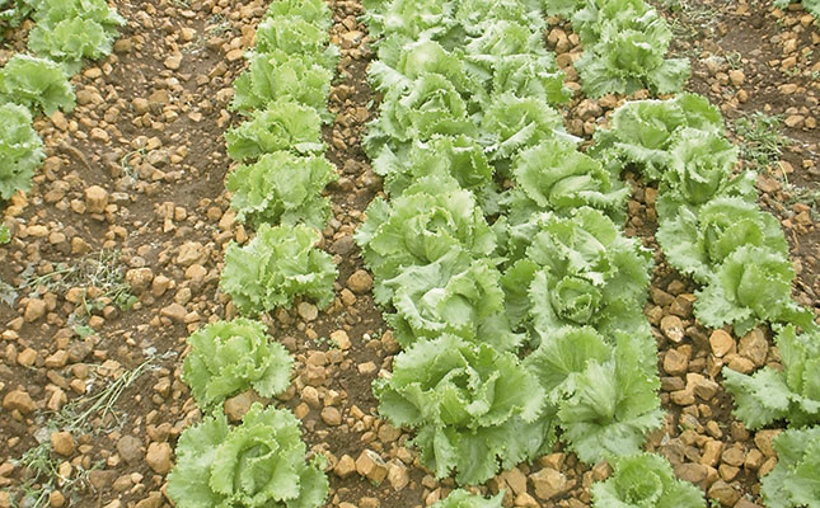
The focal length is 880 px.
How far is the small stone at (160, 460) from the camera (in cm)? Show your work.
Edges: (159, 442), (159, 474)
Real size ≈ 14.2 cm
Apparent size = 474 - 442 = 32 px
Depth = focal length * real size / apparent size = 880 * 14.2 / 32 = 390.5 cm
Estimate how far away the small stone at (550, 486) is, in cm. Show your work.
Edges: (533, 490), (566, 477)
Real size ≈ 15.0 cm
Apparent size = sqrt((566 - 533)^2 + (490 - 477)^2) = 35 px
Depth = focal length * real size / apparent size = 880 * 15.0 / 35 = 377.1 cm
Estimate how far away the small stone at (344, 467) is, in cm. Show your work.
Edges: (344, 454), (344, 478)
Real size ≈ 10.1 cm
Apparent size = 478 - 454 = 24 px
Depth = focal length * real size / apparent size = 880 * 10.1 / 24 = 370.3 cm
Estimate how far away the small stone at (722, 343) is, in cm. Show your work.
Edges: (722, 329), (722, 357)
Real size ≈ 13.4 cm
Apparent size = 357 - 329 = 28 px
Depth = focal length * real size / apparent size = 880 * 13.4 / 28 = 421.1 cm
